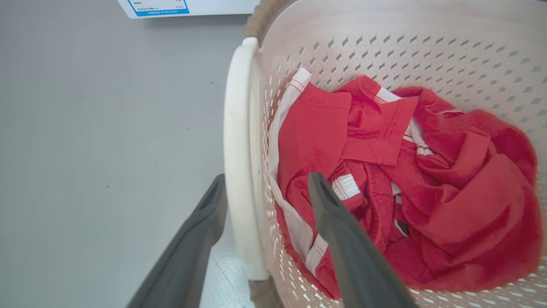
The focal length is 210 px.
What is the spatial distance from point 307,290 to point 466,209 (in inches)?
5.58

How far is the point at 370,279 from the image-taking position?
0.200 feet

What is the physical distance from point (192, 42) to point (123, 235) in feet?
0.785

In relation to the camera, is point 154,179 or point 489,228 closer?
point 489,228

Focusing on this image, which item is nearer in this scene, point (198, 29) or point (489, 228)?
point (489, 228)

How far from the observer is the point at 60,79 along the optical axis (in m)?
0.247

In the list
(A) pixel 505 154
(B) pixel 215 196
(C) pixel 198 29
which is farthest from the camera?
(C) pixel 198 29

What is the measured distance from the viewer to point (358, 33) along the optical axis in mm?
162

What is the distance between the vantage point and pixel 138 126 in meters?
0.239

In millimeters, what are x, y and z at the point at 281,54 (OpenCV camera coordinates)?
(6, -77, 147)

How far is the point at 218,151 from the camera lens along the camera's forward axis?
236mm

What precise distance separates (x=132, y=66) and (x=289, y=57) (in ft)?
0.704

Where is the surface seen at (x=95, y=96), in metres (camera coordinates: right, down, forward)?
(-0.213, -0.082, 0.245)

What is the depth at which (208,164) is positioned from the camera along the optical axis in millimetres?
232

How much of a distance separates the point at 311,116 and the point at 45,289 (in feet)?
1.025

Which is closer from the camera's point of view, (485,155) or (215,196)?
(215,196)

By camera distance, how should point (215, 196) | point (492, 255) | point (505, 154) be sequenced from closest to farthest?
point (215, 196), point (492, 255), point (505, 154)

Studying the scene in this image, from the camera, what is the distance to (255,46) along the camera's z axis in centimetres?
10.1

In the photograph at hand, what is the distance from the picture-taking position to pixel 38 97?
24.0 centimetres

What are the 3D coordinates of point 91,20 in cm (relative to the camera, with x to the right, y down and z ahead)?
(-24.6, -19.5, 26.9)

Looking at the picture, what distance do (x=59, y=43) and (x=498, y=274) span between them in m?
0.527

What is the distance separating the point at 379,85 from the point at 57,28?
41.7cm

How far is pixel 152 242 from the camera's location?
213 mm
